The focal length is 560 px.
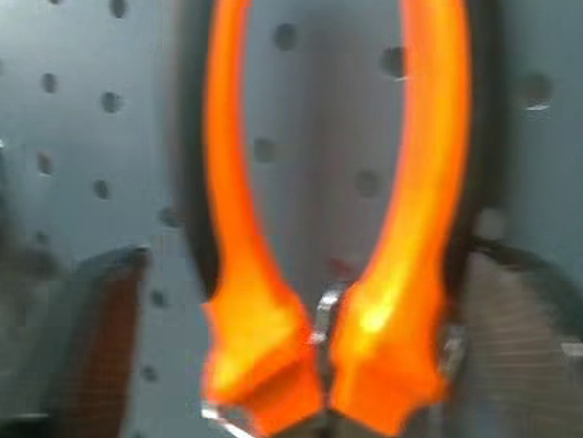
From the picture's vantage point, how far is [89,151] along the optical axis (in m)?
0.164

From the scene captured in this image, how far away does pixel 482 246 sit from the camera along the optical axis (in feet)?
0.337

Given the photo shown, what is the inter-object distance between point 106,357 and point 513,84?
0.288 feet

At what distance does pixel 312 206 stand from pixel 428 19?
5.1 centimetres

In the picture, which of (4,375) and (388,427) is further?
(388,427)

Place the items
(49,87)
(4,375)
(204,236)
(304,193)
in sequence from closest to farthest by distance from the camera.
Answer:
(4,375)
(204,236)
(304,193)
(49,87)

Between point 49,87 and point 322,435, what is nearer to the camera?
point 322,435

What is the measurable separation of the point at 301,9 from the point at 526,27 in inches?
1.85

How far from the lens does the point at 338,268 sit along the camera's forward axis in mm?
134

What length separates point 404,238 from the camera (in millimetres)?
100

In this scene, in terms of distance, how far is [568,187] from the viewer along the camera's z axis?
11.0cm

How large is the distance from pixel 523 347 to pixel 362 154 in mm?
58

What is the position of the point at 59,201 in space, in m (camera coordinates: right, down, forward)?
(-0.074, -0.005, 0.173)

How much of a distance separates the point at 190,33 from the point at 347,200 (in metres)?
0.058

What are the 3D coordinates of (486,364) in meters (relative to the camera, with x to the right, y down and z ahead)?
(0.031, 0.023, 0.092)

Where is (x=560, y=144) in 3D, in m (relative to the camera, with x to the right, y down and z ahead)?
(0.050, -0.014, 0.109)

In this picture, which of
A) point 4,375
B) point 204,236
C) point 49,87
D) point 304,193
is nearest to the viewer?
point 4,375

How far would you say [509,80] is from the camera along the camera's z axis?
0.358 ft

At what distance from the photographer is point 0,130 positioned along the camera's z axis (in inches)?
7.05

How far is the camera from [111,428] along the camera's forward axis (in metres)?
0.079

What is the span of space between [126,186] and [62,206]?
2.9 cm

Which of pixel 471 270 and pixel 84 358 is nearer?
pixel 84 358

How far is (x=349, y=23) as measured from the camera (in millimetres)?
122
